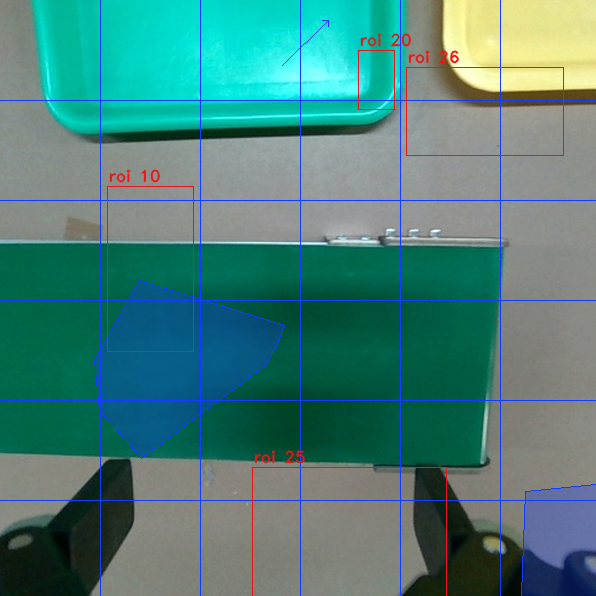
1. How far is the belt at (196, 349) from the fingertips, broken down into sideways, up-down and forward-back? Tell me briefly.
0.062 metres left, 0.009 metres up and 0.157 metres forward, gripper frame.
